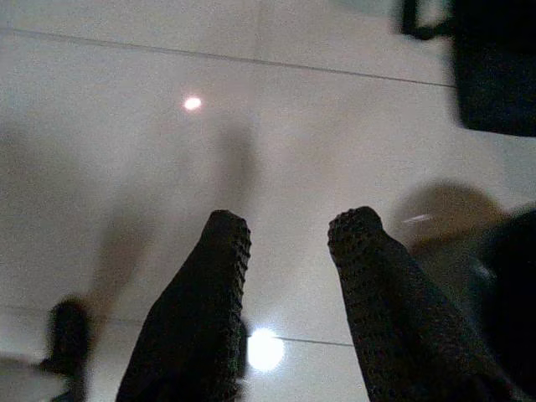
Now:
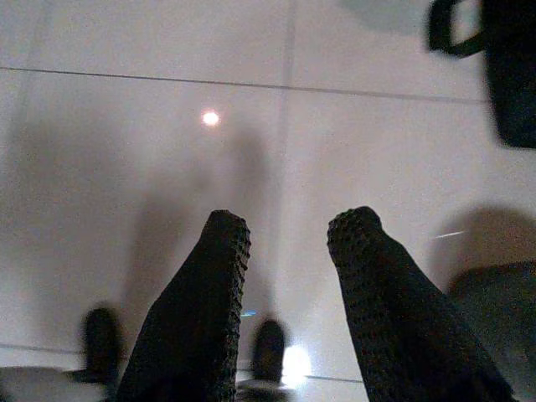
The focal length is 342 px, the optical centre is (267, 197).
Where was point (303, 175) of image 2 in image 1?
[272, 155]
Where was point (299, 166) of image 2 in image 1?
[268, 146]
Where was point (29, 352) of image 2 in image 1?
out of view
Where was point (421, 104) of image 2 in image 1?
[386, 86]
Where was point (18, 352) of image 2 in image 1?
out of view
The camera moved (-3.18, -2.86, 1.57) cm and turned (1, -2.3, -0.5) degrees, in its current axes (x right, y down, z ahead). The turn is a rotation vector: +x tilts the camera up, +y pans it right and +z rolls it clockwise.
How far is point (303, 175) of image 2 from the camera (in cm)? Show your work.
Match in image 1: (272, 155)
Lens distortion: small
Without the rotation = (272, 155) rotated by (-1, 2.3, 0.5) degrees = (286, 161)
Parallax in x = 286 - 303 = -17 px
Pixels from centre = 286 - 267 = 19 px
Depth = (focal length * move right - pixels from centre * move ahead) / parallax = (342 * (-3.18) - 19 * 1.57) / (-17) = (-1087.56 - 29.83) / (-17) = -1117.39 / (-17) = 65.7 cm
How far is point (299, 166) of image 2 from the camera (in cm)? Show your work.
Match in image 1: (268, 146)
Lens distortion: small
Without the rotation = (268, 146) rotated by (-1, 2.3, 0.5) degrees = (282, 152)
Parallax in x = 282 - 299 = -17 px
Pixels from centre = 282 - 267 = 15 px
Depth = (focal length * move right - pixels from centre * move ahead) / parallax = (342 * (-3.18) - 15 * 1.57) / (-17) = (-1087.56 - 23.55) / (-17) = -1111.11 / (-17) = 65.4 cm
